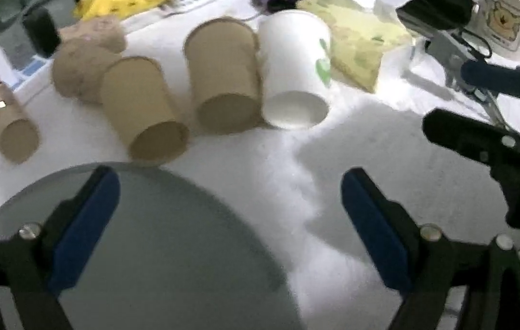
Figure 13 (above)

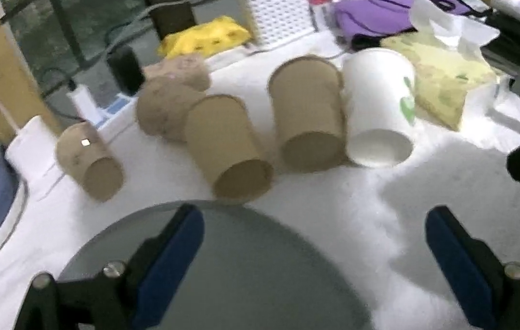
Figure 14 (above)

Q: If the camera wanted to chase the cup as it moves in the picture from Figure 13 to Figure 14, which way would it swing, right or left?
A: Right
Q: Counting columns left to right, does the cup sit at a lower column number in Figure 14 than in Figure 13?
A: No
